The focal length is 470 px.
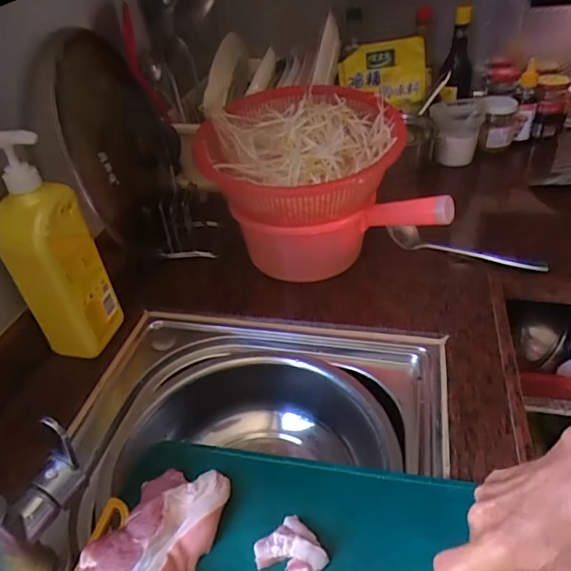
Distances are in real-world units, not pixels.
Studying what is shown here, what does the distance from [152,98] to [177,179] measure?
17.1 cm

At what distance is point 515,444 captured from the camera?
1.550ft

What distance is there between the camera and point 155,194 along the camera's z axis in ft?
2.442

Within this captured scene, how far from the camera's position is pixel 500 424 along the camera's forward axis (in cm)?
49.2

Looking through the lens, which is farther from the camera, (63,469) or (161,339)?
(161,339)

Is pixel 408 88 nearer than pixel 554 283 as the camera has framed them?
No

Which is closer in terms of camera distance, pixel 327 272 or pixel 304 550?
pixel 304 550

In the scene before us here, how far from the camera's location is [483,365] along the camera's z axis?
22.11 inches

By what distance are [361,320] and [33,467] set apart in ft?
1.463

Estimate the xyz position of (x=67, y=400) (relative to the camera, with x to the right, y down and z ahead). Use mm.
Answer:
(-277, 147, 596)

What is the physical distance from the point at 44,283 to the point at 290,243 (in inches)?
11.99

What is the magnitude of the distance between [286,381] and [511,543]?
375mm

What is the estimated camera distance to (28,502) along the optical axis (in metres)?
0.406

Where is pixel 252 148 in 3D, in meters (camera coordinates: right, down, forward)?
(-0.044, -0.183, 0.629)

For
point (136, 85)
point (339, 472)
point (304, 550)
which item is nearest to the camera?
point (304, 550)

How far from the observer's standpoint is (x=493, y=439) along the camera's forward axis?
1.576 ft

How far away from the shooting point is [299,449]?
62.5 centimetres

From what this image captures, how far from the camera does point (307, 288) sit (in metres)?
0.694

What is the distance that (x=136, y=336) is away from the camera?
655 millimetres

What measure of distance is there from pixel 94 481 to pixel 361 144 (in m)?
0.553

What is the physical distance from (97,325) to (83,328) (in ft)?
0.066

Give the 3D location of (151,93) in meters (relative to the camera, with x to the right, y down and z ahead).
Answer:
(-0.219, -0.315, 0.769)

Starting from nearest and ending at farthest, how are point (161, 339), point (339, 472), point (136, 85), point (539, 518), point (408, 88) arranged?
point (539, 518), point (339, 472), point (161, 339), point (136, 85), point (408, 88)
